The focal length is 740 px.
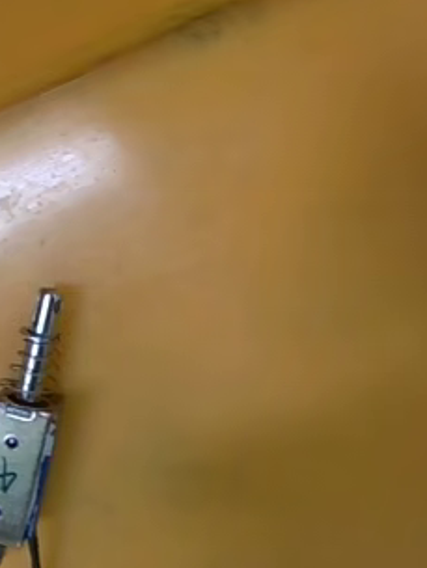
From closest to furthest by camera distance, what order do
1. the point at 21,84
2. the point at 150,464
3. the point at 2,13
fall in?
1. the point at 2,13
2. the point at 21,84
3. the point at 150,464

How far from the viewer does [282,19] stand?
0.150 m

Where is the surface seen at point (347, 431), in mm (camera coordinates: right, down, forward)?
(29, 32, 160)

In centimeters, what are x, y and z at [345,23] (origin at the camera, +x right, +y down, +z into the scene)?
(2.7, -5.3, 15.0)

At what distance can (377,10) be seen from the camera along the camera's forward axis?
14.9cm

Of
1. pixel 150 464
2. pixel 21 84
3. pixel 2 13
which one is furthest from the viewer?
pixel 150 464

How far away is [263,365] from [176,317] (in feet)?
0.071

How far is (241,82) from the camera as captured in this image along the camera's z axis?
151mm

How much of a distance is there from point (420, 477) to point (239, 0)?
10.8 cm

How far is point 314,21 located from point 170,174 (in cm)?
4.3

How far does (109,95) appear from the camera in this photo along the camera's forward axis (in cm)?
15.2

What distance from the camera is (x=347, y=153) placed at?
6.03 inches

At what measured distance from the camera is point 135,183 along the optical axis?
154mm

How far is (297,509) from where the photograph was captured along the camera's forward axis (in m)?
0.162

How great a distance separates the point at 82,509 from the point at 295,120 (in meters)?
0.097

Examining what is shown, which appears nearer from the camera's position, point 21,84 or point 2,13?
point 2,13

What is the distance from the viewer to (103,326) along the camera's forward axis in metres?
0.158

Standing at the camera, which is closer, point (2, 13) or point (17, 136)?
point (2, 13)

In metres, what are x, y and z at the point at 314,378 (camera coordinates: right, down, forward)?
(0.022, 0.021, 0.159)

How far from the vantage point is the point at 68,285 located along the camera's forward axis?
0.514ft

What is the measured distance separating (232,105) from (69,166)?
0.119 feet

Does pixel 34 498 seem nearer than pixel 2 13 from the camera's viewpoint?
No

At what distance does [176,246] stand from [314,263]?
29 mm
